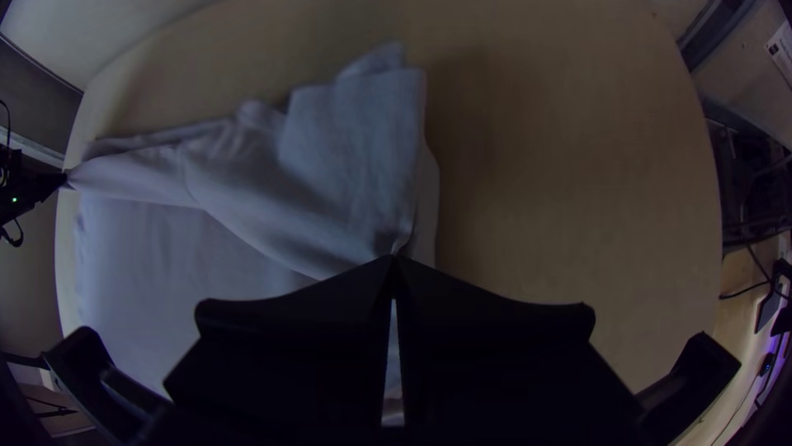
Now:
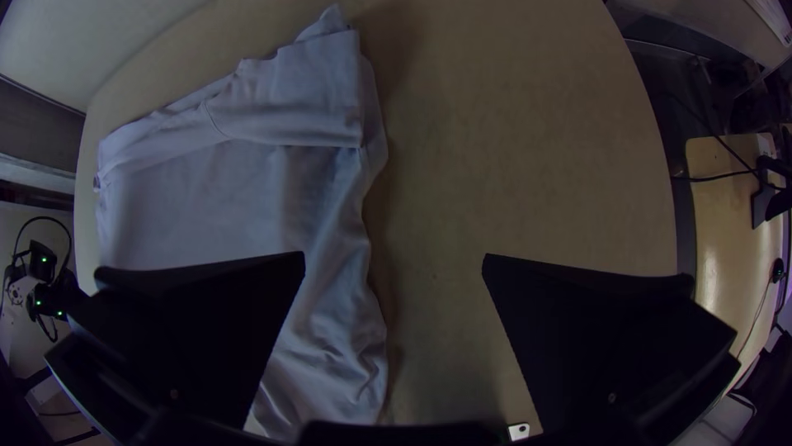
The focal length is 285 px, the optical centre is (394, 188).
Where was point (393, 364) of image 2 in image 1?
out of view
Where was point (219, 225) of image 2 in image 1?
hidden
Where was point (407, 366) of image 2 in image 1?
out of view
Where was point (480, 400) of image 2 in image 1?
out of view
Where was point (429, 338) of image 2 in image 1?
out of view
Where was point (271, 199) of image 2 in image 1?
hidden
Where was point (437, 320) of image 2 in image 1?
out of view
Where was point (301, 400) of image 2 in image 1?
out of view
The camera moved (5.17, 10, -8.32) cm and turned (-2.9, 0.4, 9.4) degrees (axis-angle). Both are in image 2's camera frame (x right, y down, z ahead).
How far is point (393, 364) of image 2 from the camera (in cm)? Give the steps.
Same point in image 1: out of view, so can't triangulate
Depth: about 23.0 cm
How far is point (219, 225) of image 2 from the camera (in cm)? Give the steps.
Same point in image 1: hidden, so can't triangulate
Depth: about 27.7 cm
